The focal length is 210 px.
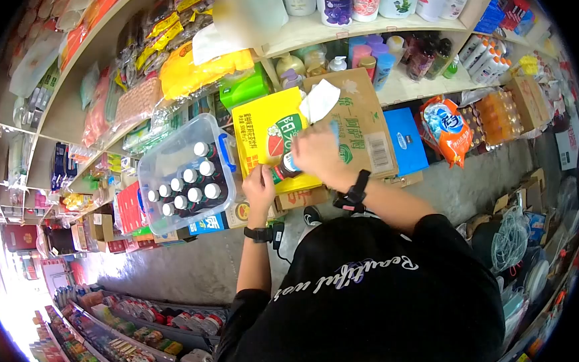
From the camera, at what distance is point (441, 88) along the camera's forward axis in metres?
0.68

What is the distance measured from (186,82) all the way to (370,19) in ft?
1.85

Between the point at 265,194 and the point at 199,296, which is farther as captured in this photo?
the point at 199,296

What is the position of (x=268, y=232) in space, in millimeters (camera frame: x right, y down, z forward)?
(-50, 128, 490)

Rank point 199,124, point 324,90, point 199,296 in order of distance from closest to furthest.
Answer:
point 324,90, point 199,124, point 199,296

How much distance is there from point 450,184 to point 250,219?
4.928 ft

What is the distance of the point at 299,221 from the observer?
4.597 feet

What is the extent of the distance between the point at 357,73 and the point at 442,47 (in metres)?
0.47

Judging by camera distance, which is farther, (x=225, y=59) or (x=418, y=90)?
(x=418, y=90)

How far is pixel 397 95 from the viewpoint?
766 mm

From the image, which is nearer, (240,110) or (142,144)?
(240,110)

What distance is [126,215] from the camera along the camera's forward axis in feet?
2.68

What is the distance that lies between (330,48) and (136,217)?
1267 mm

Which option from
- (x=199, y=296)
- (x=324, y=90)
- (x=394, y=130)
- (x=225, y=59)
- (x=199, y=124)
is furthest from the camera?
(x=199, y=296)

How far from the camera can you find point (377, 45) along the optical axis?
1.867 feet

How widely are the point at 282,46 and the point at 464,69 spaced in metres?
0.99

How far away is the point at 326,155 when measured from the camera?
1.318ft

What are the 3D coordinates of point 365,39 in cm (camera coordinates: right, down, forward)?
(28.1, -50.7, 57.1)

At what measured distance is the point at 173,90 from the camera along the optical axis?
47.7 centimetres

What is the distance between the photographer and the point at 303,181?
0.52m

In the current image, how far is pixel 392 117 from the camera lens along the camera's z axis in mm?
890

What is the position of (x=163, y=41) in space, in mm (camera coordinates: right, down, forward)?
(-370, -416, 414)

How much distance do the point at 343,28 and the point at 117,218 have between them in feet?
4.53
